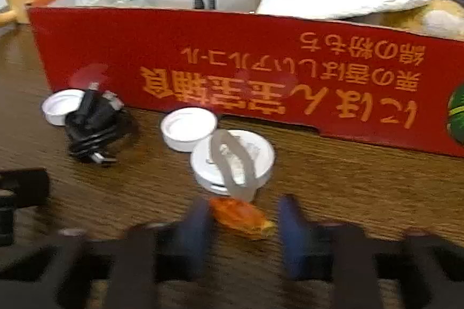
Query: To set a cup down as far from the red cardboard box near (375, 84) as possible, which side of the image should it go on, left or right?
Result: Left.
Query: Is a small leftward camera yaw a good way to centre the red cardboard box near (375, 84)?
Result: No.
